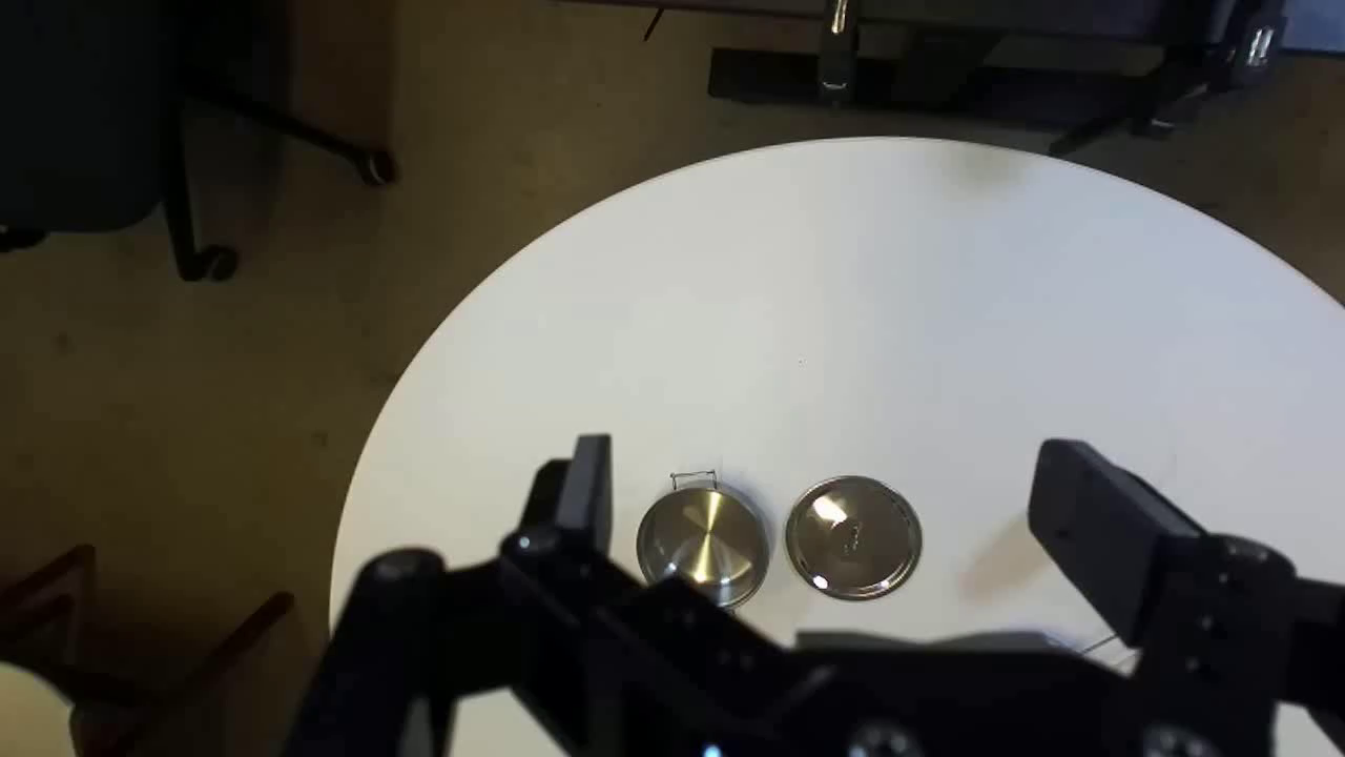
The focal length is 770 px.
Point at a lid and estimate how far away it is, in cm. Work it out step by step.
Pixel: (852, 529)
Edge pixels: (797, 503), (909, 574)
Span in the image = √((909 - 797)² + (574 - 503)²) = 133 px
Real span ≈ 9.9 cm
Distance = focal length × real span / span in the image = 770 × 9.9 / 133 = 57.3 cm
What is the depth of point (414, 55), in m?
1.427
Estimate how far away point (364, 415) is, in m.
1.595
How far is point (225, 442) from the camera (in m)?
1.680
